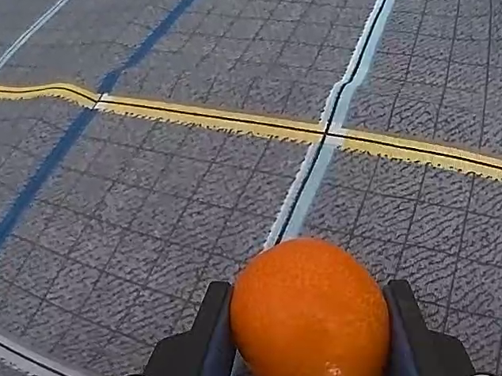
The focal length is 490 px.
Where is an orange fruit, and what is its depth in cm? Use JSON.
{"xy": [313, 324], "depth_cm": 9.7}
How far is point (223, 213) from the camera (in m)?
0.157
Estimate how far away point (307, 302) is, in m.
0.100
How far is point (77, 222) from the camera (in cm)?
16.0
